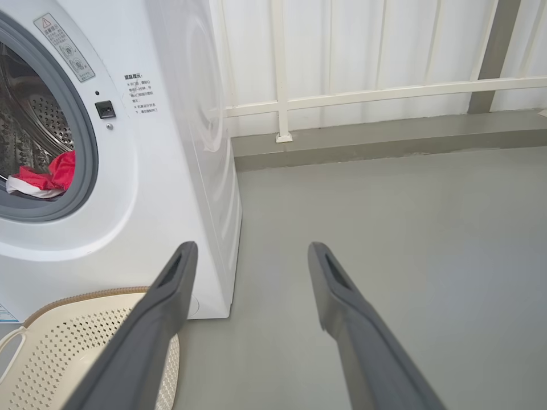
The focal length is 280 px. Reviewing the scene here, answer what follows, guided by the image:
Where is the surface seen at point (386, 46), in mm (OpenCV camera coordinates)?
(437, -620, 1195)

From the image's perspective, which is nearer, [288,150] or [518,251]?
[518,251]

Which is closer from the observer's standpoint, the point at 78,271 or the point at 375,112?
the point at 78,271

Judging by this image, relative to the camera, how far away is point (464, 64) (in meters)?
1.26

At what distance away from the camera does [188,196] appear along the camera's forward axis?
41.9cm

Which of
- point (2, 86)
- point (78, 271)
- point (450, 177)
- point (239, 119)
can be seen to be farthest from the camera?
point (239, 119)

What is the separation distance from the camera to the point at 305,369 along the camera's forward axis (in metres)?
0.51

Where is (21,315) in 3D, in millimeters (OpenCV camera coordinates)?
(-590, 257, 569)

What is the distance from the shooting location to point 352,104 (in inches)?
55.41

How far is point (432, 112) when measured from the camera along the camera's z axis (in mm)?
1436

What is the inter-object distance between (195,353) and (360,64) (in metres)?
1.25

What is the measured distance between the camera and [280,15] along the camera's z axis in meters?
1.10

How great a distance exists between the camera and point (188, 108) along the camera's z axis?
0.42 metres

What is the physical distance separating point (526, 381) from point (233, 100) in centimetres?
128.5

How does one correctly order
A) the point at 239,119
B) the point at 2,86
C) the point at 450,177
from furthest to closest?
the point at 239,119, the point at 450,177, the point at 2,86

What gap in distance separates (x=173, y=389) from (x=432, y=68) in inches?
54.45

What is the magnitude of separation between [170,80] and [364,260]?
61.5 centimetres

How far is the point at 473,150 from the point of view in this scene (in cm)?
123.4

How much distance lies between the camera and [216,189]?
22.11 inches

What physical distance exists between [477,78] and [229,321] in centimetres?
140.2

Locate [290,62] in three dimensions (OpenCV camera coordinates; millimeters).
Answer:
(67, -594, 1236)

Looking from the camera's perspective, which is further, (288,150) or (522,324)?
(288,150)

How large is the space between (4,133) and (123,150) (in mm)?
512
